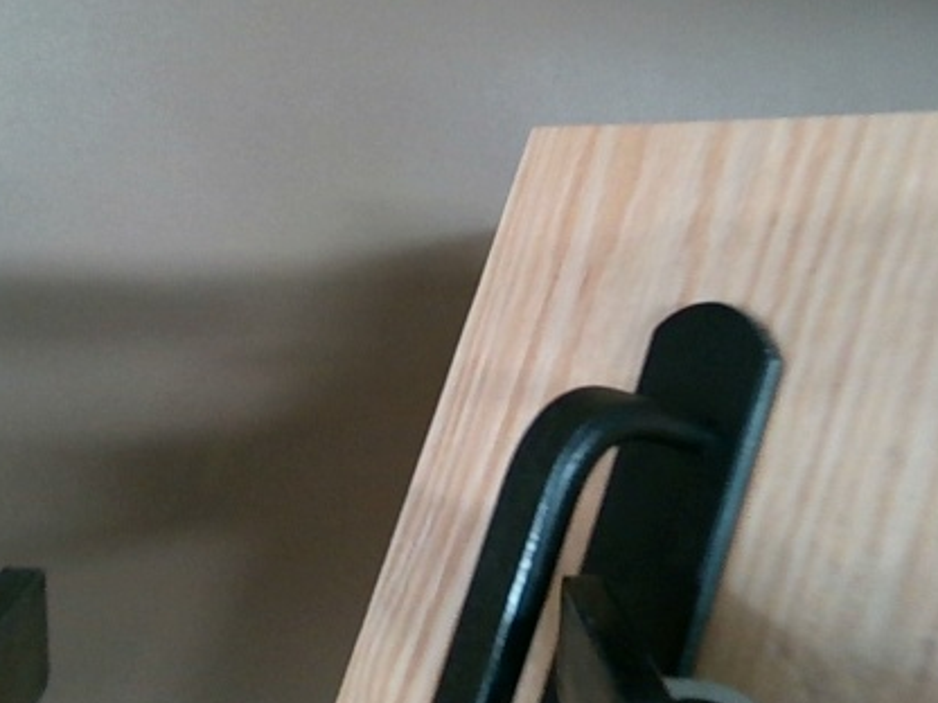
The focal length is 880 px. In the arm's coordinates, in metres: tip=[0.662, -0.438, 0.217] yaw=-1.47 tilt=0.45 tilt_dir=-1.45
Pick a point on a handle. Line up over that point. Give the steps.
Handle: at (535, 586)
Spot straight below the gripper: (93, 314)
Offset right in the image ≈ 0.025 m
Offset up in the image ≈ 0.003 m
Image right, in the arm's axes = (cos(yaw), sin(yaw)) = (cos(-1.47), sin(-1.47)) = (0.101, -0.995)
Image up, in the arm's axes = (-sin(yaw), cos(yaw)) = (0.995, 0.101)
Move = offset right * image right + offset up * image up = 0.025 * (0.101, -0.995) + 0.003 * (0.995, 0.101) = (0.006, -0.025) m
Goal = tip + move = (0.662, -0.438) + (0.006, -0.025) = (0.668, -0.463) m
Distance to move = sqrt(0.006^2 + (-0.025)^2) = 0.026 m
Lined up before moving (within 0.02 m)? 0.026 >= 0.02, so no
